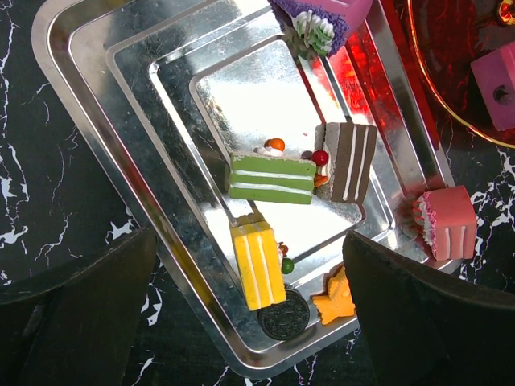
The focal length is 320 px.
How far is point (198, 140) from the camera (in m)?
0.251
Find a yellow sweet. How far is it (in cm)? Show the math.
Pixel: (254, 244)
Opposite edges: (248, 217), (268, 305)
Span in the image = sqrt((268 - 248)^2 + (305 - 217)^2) = 90 px
Actual span: about 7.4 cm
Distance = focal length * actual span / span in the image = 320 * 7.4 / 90 = 26.3 cm
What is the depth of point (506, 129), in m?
0.258
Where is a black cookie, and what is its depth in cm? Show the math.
Pixel: (283, 321)
Opposite edges: (265, 333), (306, 302)
Span in the image = sqrt((306 - 265)^2 + (333 - 302)^2) = 51 px
Actual span: about 4.6 cm
Distance = focal length * actual span / span in the image = 320 * 4.6 / 51 = 28.9 cm
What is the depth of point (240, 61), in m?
0.246
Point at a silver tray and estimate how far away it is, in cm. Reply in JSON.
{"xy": [169, 84], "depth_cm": 24.1}
